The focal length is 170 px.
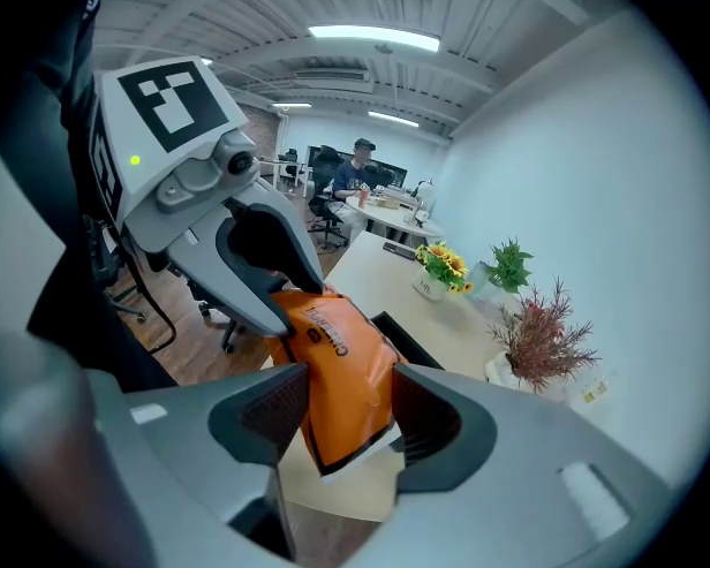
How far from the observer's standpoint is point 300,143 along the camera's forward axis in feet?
14.161

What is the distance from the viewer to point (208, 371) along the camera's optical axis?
0.762 m

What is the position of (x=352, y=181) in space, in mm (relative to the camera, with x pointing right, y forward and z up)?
(-31, 1824, 1189)

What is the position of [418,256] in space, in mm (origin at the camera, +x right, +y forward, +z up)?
(248, 644, 107)

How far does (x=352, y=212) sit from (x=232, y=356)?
1784mm

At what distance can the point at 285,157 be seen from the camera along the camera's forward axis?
13.979 feet

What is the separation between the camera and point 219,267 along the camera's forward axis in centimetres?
8.1

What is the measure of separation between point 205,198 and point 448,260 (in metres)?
0.581

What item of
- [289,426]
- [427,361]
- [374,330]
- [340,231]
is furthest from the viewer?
[340,231]

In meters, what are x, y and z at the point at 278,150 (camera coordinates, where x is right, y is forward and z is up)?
(-2.479, 4.473, 4.334)

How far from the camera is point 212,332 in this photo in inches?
37.46

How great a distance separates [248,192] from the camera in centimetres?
11.1

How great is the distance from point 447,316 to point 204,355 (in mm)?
1311

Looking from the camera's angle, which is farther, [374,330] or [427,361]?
[427,361]

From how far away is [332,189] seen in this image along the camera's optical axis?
1.862 m

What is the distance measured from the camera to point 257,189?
0.386 feet

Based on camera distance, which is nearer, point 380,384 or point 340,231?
point 380,384

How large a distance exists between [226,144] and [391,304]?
0.509 metres

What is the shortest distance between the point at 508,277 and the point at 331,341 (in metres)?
0.811

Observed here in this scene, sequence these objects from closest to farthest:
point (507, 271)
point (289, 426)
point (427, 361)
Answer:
1. point (289, 426)
2. point (427, 361)
3. point (507, 271)

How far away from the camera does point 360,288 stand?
54.9cm

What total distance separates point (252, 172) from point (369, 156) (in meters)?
2.191

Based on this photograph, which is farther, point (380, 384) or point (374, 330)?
point (374, 330)
